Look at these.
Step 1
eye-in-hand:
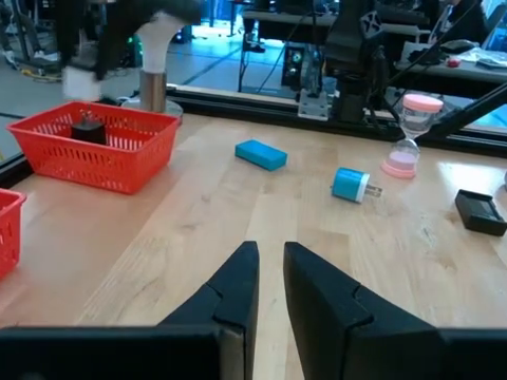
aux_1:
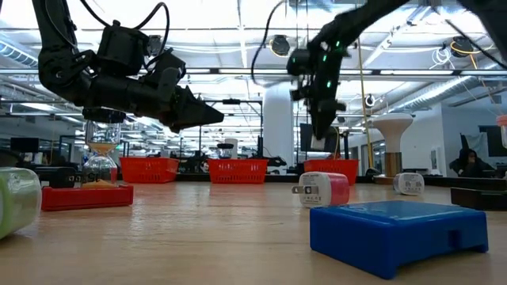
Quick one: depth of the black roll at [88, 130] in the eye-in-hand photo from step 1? The black roll at [88, 130] in the eye-in-hand photo from step 1 has a depth from the camera of 15.3 inches.
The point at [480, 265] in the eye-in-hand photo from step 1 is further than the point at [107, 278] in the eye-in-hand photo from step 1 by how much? Taking the point at [107, 278] in the eye-in-hand photo from step 1 as the reference, the point at [480, 265] in the eye-in-hand photo from step 1 is farther away by 2.3 inches.
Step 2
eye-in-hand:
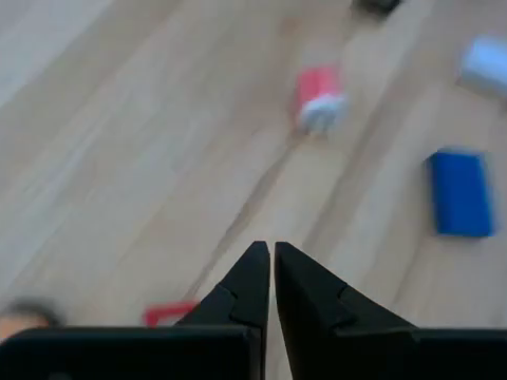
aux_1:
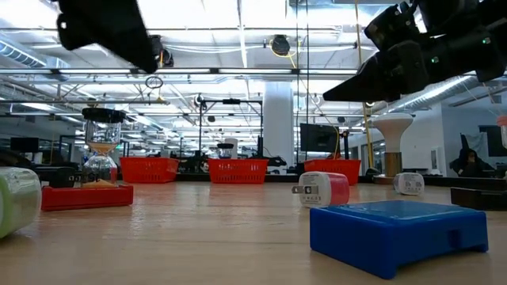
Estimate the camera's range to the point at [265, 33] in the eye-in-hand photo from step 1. The camera sees the point at [265, 33] in the eye-in-hand photo from step 1 at a depth of 38.2 inches.
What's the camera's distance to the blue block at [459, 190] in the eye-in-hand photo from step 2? The distance from the camera to the blue block at [459, 190] in the eye-in-hand photo from step 2 is 9.9 inches.
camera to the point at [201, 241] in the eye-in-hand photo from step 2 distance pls The point at [201, 241] in the eye-in-hand photo from step 2 appears at a camera distance of 8.9 inches.
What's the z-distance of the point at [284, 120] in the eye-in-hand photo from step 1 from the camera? The camera sees the point at [284, 120] in the eye-in-hand photo from step 1 at a depth of 22.8 inches.
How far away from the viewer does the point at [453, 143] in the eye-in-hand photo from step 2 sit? The point at [453, 143] in the eye-in-hand photo from step 2 has a depth from the camera of 11.2 inches.
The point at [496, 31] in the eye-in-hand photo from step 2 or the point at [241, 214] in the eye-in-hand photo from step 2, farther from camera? Depth comparison of the point at [496, 31] in the eye-in-hand photo from step 2 and the point at [241, 214] in the eye-in-hand photo from step 2: the farther is the point at [496, 31] in the eye-in-hand photo from step 2.
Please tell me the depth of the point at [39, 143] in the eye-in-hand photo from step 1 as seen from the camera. The camera sees the point at [39, 143] in the eye-in-hand photo from step 1 at a depth of 13.1 inches.
